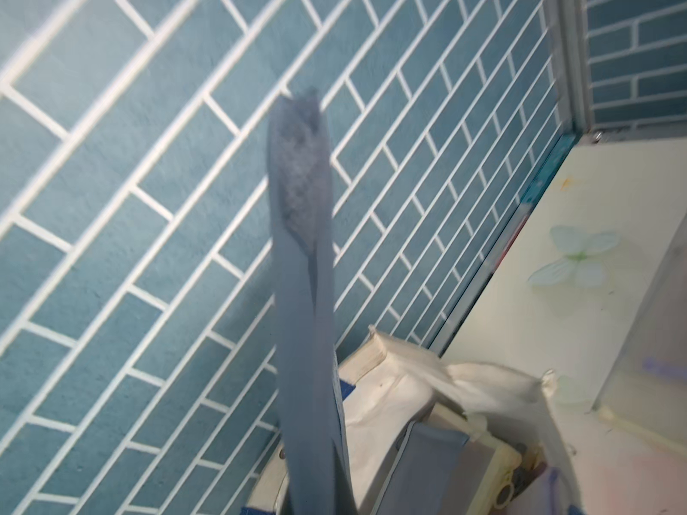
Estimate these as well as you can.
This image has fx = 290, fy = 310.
<question>is the spot at pixel (x=576, y=144) closer than 39 inches to the camera
True or false?</question>
<answer>True</answer>
<question>is the spot at pixel (x=633, y=434) closer than 5 inches to the camera
True or false?</question>
<answer>False</answer>
<question>is the spot at pixel (x=214, y=205) closer than 6.6 inches to the camera
True or false?</question>
<answer>False</answer>
<question>is the spot at pixel (x=470, y=488) closer than 7.5 inches to the camera
True or false?</question>
<answer>False</answer>
